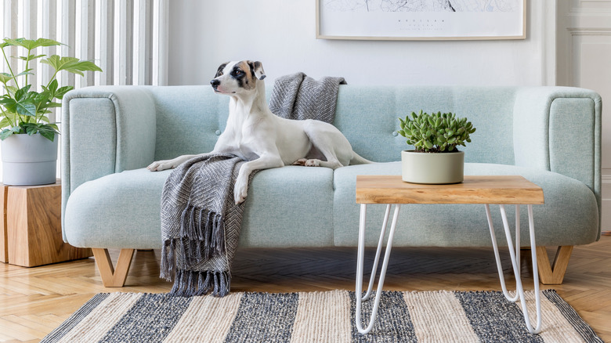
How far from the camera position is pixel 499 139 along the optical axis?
2.87m

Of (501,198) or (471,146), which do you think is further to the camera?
(471,146)

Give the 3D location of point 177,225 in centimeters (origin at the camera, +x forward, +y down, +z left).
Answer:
(218, 19, 45)

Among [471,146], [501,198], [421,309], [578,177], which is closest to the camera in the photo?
[501,198]

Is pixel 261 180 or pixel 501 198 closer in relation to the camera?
pixel 501 198

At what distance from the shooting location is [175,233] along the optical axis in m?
2.18

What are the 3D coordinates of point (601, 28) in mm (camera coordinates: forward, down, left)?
(3641, -848, -1753)

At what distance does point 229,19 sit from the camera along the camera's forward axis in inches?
146

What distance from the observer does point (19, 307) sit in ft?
6.80

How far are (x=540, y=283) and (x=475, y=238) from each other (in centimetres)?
35

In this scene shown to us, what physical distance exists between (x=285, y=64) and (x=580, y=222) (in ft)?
6.54

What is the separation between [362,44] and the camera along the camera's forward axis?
3.63 meters

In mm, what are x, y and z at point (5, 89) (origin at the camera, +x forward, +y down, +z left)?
(2865, -382, 1402)

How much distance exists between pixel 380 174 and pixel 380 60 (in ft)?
4.97

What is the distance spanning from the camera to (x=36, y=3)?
2.90m

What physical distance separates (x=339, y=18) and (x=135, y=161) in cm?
162

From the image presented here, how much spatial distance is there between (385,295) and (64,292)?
1.17m

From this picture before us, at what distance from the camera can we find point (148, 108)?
2.79m

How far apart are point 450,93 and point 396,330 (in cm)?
152

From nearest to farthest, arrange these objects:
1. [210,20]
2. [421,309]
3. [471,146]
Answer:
[421,309] < [471,146] < [210,20]

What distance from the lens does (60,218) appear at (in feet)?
9.09

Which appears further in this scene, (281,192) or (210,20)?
(210,20)

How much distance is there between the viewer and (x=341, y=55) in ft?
12.0
